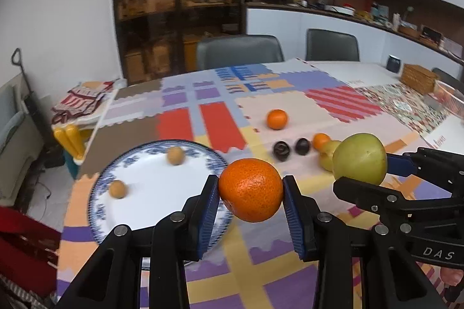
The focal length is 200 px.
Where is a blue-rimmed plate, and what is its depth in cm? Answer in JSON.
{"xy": [159, 187], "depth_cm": 24.4}
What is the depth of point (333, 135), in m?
0.357
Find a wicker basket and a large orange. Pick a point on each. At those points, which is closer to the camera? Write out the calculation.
Wicker basket: pixel (415, 74), depth ≈ 62.6 cm
Large orange: pixel (250, 183), depth ≈ 10.4 cm
Comparison: 10.4 < 62.6
Answer: large orange
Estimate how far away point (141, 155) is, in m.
0.286
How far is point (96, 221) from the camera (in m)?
0.174
